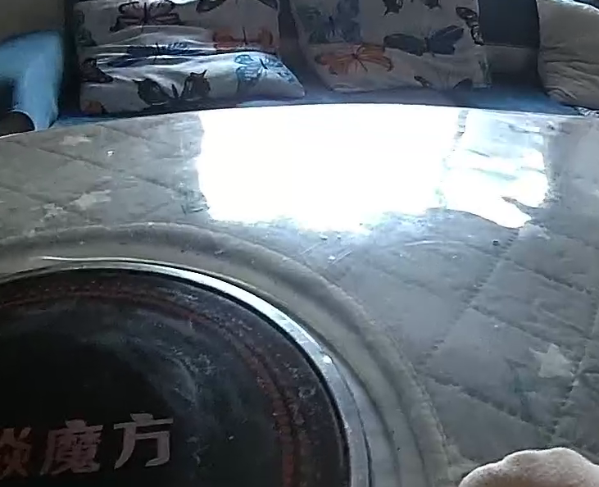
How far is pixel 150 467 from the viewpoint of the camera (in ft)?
0.591

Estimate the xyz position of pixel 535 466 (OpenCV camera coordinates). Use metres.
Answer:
(0.067, 0.060, 0.154)

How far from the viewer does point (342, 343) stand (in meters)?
0.235

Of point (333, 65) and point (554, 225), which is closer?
point (554, 225)

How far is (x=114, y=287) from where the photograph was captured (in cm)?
26.8

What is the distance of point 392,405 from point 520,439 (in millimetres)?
47

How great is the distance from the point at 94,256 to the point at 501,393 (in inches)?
7.84

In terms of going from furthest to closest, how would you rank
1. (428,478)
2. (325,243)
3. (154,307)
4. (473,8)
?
(473,8)
(325,243)
(154,307)
(428,478)

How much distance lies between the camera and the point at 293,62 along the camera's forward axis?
1.799 meters

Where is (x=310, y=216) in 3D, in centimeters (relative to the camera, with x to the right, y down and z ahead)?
(0.6, -1.4, 32.6)

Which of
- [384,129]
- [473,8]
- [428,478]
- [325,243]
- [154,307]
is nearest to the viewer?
[428,478]

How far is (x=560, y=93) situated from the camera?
6.180 ft

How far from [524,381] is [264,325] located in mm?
106

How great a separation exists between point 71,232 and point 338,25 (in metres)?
1.623

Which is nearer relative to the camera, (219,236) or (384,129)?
(219,236)

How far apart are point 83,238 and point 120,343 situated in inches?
3.73

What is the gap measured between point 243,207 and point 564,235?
18.0 cm

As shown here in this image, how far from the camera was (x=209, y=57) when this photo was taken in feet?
5.298

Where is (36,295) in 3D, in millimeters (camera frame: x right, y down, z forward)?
(-121, 19, 262)

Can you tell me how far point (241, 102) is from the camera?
1.565m

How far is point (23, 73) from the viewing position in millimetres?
1203

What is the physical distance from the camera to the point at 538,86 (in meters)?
1.993

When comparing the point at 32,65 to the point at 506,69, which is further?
the point at 506,69
